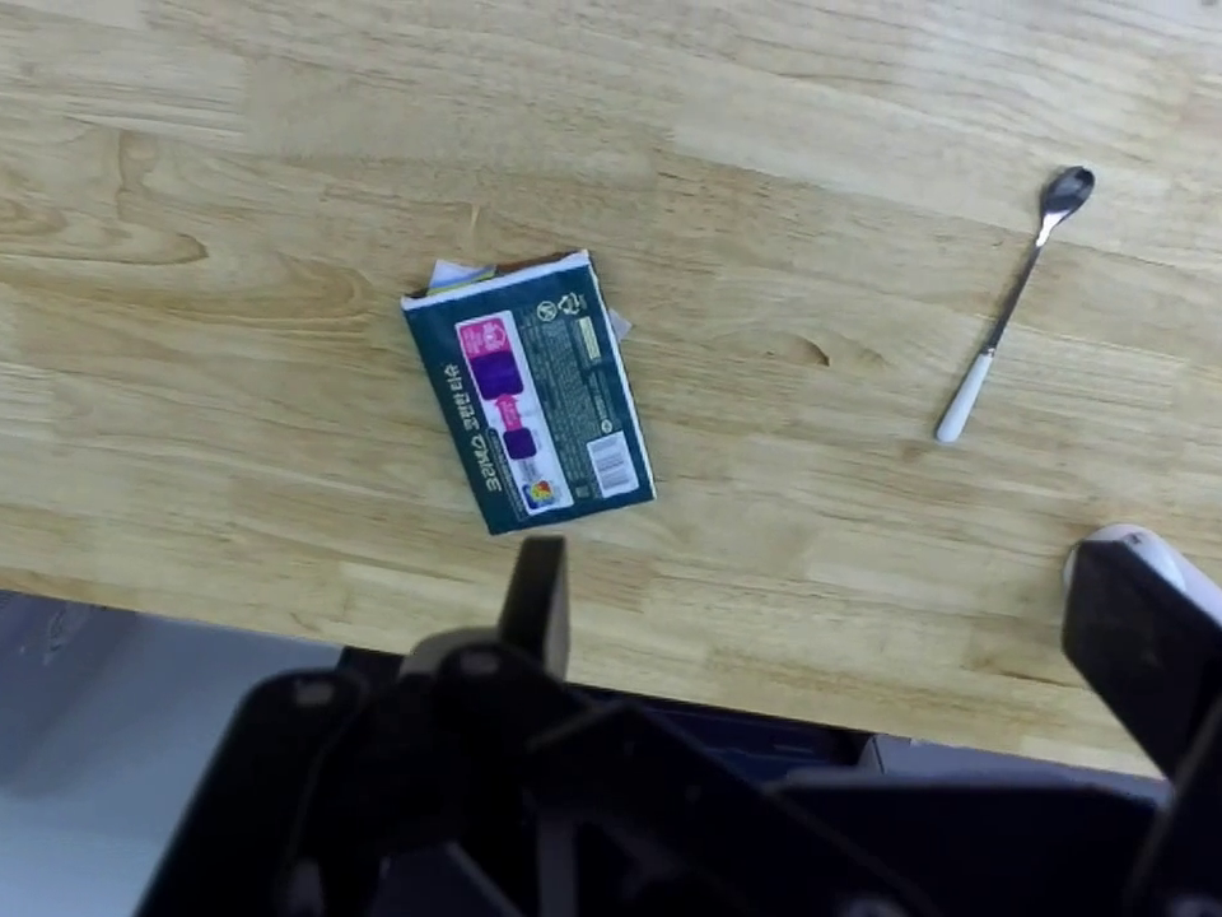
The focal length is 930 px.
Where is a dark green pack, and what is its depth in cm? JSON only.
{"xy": [544, 408], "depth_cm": 55.4}
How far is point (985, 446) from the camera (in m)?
0.601
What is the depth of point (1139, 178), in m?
0.526
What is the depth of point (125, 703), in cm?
127.8
